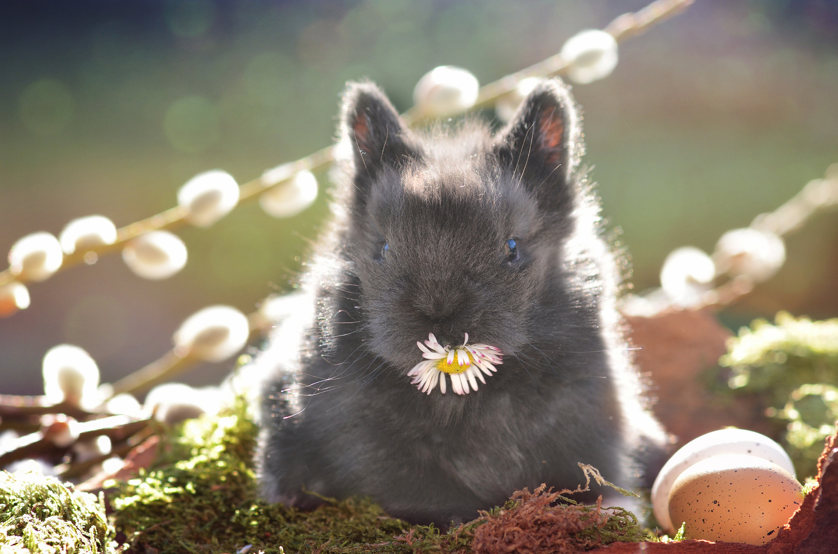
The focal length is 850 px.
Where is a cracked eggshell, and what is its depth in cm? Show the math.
Pixel: (706, 452)
Edge pixels: (652, 491), (768, 437)
Size in pixels = sqrt((768 - 652)^2 + (491 - 437)^2) = 128 px
Physical size: about 3.6 cm
Distance from the camera = focal length * physical size / size in pixels = 850 * 3.6 / 128 = 23.9 cm
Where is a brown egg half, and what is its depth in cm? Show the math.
Pixel: (733, 499)
Edge pixels: (669, 503), (802, 496)
Size in pixels = sqrt((802 - 669)^2 + (503 - 496)^2) = 133 px
Physical size: about 3.3 cm
Distance from the camera = focal length * physical size / size in pixels = 850 * 3.3 / 133 = 21.1 cm
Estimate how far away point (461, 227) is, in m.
0.208
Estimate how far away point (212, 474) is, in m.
0.257
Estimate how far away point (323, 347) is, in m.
0.231
